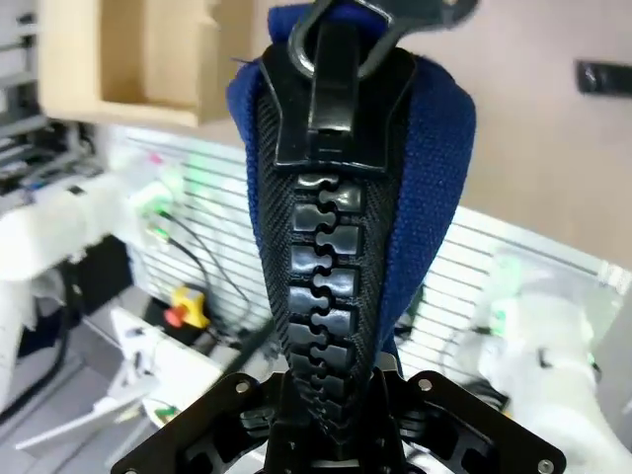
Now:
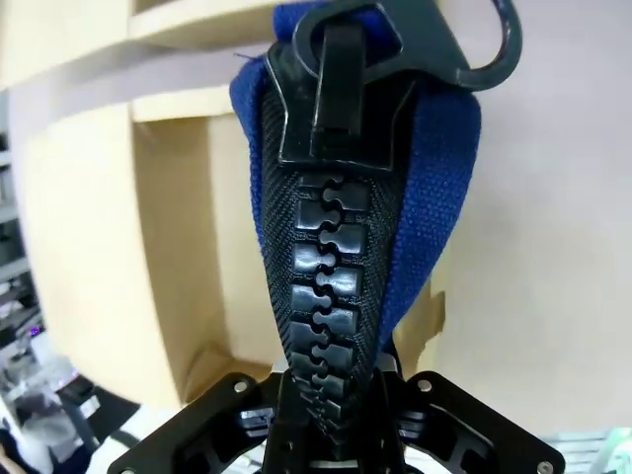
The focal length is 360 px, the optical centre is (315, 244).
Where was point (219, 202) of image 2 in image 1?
out of view
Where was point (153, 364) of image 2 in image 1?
[95, 78]
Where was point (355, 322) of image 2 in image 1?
moved
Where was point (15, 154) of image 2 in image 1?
out of view
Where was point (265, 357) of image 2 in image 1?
[167, 96]
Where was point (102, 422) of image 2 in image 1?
[86, 271]
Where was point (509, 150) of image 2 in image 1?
out of view
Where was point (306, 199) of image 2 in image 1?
moved
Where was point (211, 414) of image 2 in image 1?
on the gripper
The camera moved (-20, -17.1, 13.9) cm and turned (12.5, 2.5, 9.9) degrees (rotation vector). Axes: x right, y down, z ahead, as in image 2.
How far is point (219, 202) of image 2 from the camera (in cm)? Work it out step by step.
Match in image 1: out of view, so can't triangulate
Estimated depth ≈ 28.3 cm
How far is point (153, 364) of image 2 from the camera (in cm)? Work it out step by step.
Match in image 1: (95, 78)
Lens distortion: too large to triangulate
Estimated depth ≈ 24.8 cm
